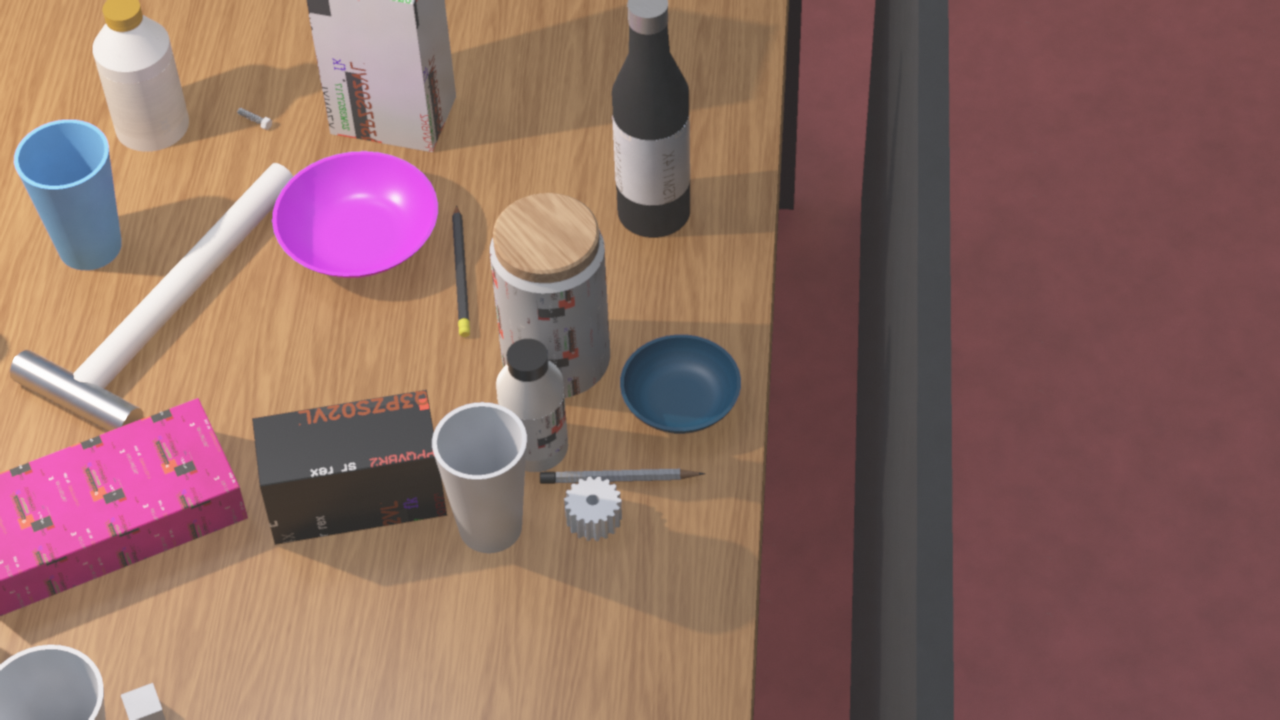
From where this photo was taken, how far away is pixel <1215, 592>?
8.5 ft

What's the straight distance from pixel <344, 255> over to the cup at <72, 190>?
0.7 ft

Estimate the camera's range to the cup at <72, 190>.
6.1 ft

